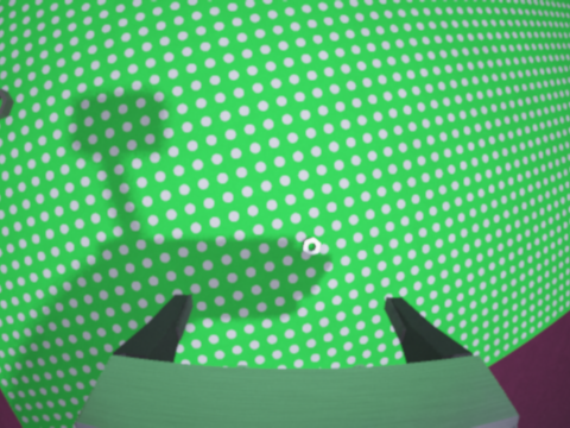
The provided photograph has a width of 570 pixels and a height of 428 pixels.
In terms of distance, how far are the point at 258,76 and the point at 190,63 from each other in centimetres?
4.5

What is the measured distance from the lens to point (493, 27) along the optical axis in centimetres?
24.0

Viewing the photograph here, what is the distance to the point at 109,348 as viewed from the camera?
20.7 cm

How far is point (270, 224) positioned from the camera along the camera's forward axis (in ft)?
0.719

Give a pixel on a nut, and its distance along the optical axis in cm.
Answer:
[305,246], 21.9 cm

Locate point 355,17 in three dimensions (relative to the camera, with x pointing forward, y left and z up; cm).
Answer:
(21.9, -5.2, 14.0)

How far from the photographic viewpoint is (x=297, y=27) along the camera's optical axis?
0.700 feet

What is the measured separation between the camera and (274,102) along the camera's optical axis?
214 millimetres

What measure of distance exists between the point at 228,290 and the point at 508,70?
0.955ft

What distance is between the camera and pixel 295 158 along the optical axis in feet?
0.719

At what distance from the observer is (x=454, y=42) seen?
0.234m

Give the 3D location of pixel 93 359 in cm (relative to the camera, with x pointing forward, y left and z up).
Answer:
(20.5, 13.4, -10.3)

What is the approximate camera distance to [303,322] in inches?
8.96

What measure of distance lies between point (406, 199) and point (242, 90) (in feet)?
0.433

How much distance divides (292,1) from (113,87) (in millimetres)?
134
